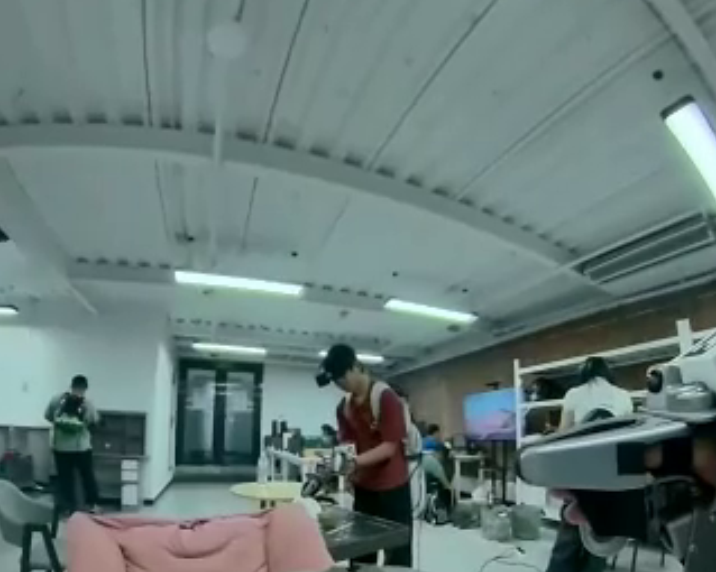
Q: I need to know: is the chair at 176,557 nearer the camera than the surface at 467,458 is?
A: Yes.
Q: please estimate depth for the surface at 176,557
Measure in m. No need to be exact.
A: The depth is 0.58 meters.
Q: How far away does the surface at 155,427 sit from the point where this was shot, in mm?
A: About 4340 millimeters.
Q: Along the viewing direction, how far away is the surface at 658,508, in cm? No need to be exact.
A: The camera is 14 centimeters from the surface at 658,508.
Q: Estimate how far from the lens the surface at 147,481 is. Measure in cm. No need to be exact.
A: Close to 389 centimeters.
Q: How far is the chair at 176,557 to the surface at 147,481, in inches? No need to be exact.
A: That's roughly 186 inches.
